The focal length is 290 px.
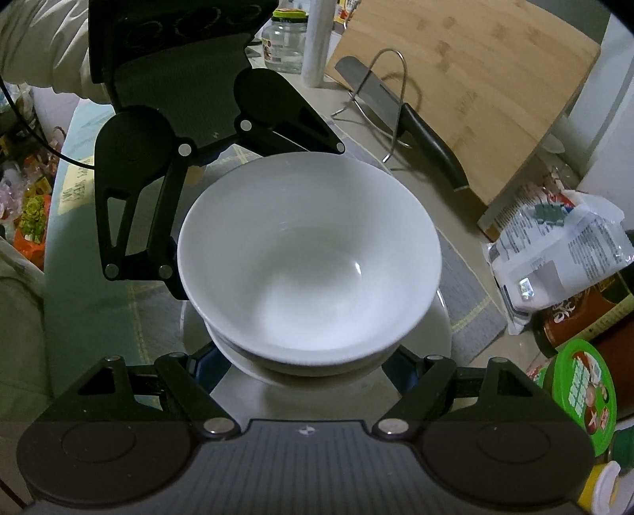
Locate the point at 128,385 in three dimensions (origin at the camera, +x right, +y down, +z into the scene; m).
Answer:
(-0.051, 0.033, 0.068)

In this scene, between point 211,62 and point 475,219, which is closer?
point 211,62

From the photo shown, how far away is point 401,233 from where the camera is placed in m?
0.13

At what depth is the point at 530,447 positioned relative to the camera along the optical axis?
3.7 cm

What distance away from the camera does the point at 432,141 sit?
0.936 ft

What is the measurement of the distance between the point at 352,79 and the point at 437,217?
9.63 inches

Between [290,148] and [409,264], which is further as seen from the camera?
[290,148]

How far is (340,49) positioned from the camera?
380mm

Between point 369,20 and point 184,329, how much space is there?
48.0 centimetres

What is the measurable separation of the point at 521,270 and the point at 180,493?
12.07 inches

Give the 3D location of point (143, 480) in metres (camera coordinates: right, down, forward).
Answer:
(-0.028, 0.037, 0.035)

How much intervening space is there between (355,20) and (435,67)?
183mm

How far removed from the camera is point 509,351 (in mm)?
230

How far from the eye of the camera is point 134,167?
11.8 cm

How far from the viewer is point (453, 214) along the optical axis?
327 millimetres

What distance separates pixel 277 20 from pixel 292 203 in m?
0.57

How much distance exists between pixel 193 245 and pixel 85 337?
0.17m

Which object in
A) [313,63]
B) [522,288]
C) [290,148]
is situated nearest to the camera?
[290,148]

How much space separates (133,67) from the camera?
0.327ft

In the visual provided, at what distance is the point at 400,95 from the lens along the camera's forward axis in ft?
1.06

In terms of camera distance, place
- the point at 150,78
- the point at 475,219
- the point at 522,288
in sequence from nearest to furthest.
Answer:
the point at 150,78, the point at 522,288, the point at 475,219

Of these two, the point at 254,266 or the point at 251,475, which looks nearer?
the point at 251,475

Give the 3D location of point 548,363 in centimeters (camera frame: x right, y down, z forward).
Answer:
(19.5, 7.6, 16.8)
